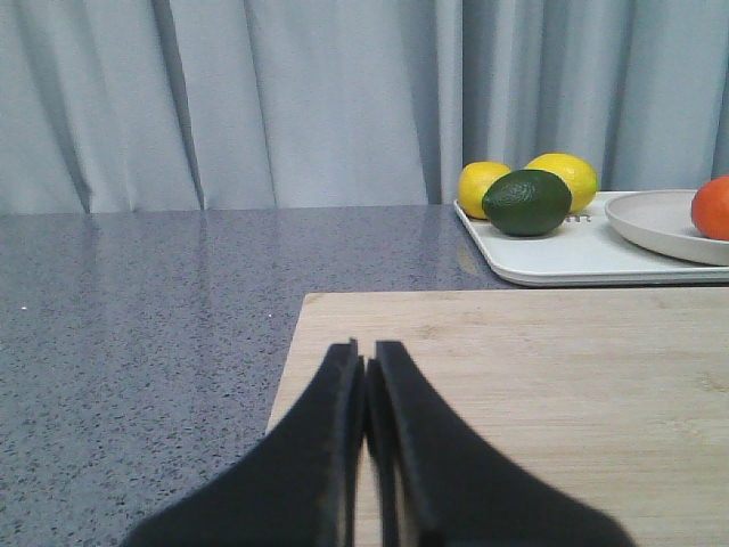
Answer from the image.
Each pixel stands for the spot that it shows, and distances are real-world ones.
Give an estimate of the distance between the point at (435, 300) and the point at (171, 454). 19.0 cm.
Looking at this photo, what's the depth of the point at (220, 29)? 61.7 cm.
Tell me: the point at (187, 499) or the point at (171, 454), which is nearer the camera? The point at (187, 499).
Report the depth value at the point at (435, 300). 37.6 cm.
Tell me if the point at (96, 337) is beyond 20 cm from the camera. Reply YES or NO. YES.
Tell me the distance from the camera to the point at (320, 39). 63.6 cm.
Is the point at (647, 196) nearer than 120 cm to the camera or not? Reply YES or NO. YES.
